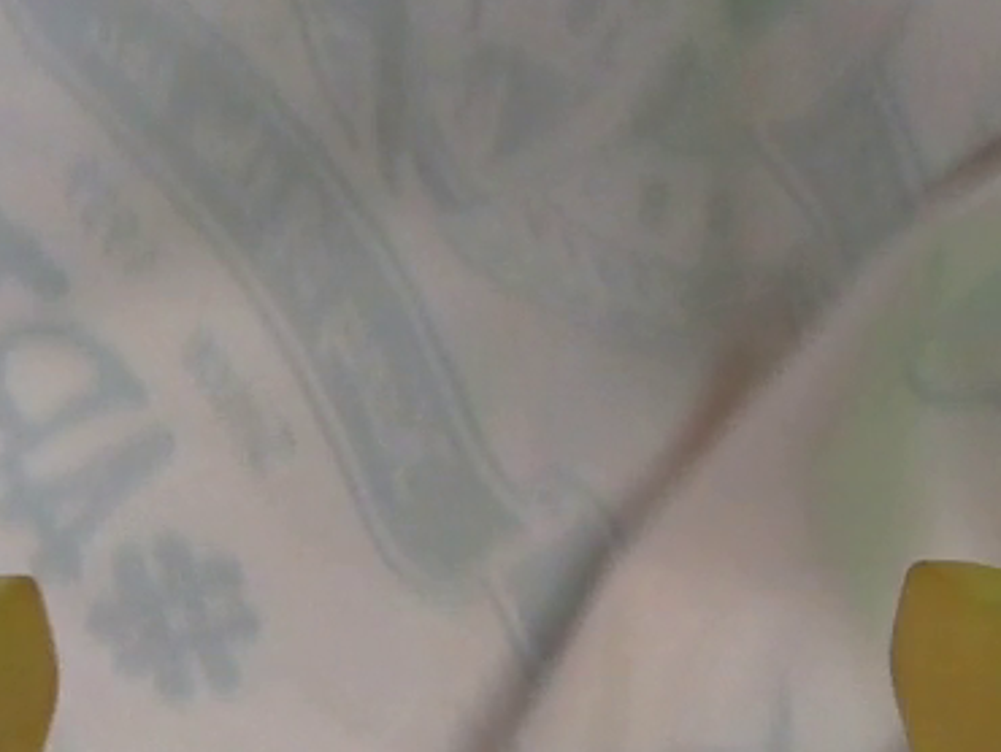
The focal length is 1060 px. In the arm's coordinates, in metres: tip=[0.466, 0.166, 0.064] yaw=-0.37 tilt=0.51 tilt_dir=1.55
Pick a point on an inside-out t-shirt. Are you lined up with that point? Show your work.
Inside-out t-shirt: at (274, 114)
Going straight down, the gripper lands at: (535, 510)
Error right in the picture ≈ -0.033 m
Error up in the picture ≈ 0.052 m
Picture right, in the arm's axes = (cos(yaw), sin(yaw)) = (cos(-0.37), sin(-0.37)) = (0.932, -0.362)
Picture up, in the arm's axes = (-sin(yaw), cos(yaw)) = (0.362, 0.932)
Move = error right * picture right + error up * picture up = -0.033 * (0.932, -0.362) + 0.052 * (0.362, 0.932) = (-0.012, 0.060) m
Goal = tip + move = (0.466, 0.166) + (-0.012, 0.060) = (0.454, 0.226) m
Length of the move = sqrt((-0.012)^2 + 0.060^2) = 0.061 m
Lined up (within 0.02 m)? 0.061 >= 0.02, so no
